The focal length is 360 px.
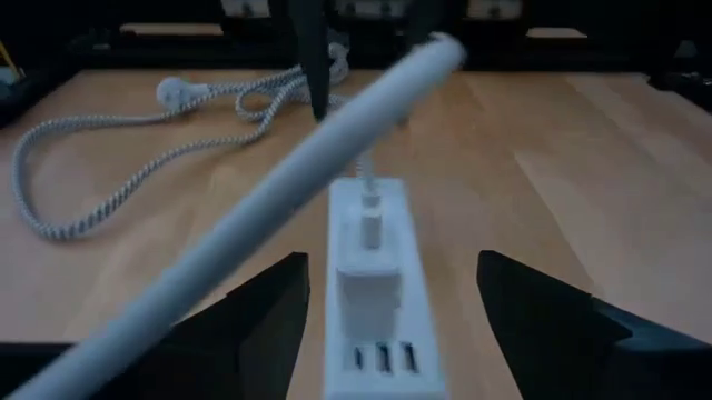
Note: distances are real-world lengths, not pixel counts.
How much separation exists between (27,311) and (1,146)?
0.207m

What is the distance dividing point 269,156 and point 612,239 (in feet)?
0.901

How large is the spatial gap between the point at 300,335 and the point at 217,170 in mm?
236

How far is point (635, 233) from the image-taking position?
0.261 meters

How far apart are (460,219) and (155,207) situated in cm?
22.5

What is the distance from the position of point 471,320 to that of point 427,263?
0.147 ft

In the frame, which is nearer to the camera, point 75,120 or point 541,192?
point 541,192

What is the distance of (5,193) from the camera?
26.9 cm

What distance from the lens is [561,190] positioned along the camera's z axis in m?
0.296

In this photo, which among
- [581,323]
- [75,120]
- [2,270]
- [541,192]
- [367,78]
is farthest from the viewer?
[367,78]

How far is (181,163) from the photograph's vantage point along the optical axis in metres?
0.302

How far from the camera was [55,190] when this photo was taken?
0.274 metres

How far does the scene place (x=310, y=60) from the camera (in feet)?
0.599

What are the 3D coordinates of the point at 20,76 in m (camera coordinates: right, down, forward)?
(-0.352, -0.133, 0.371)

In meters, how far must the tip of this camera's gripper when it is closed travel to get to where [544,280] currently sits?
0.042

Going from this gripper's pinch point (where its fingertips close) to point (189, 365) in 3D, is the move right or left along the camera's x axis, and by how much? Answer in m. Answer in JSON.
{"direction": "left", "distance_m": 0.031}

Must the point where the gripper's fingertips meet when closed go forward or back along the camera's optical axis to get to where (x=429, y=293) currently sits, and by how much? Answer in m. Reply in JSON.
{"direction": "forward", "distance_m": 0.109}

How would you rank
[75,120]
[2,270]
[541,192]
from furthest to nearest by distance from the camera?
[75,120] → [541,192] → [2,270]

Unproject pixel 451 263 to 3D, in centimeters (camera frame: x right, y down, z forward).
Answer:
(6.0, 4.0, 23.6)

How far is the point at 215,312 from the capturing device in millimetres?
67

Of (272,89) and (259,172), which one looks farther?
(272,89)

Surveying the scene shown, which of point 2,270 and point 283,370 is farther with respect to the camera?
point 2,270

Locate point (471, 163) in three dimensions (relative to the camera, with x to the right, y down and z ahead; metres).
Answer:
(0.099, -0.035, 0.319)

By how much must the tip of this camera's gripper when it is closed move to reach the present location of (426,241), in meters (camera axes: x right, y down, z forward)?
(0.037, 0.007, 0.140)

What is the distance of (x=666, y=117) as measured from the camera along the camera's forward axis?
395 mm

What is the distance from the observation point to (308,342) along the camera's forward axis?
0.631ft

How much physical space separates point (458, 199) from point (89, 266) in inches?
10.18
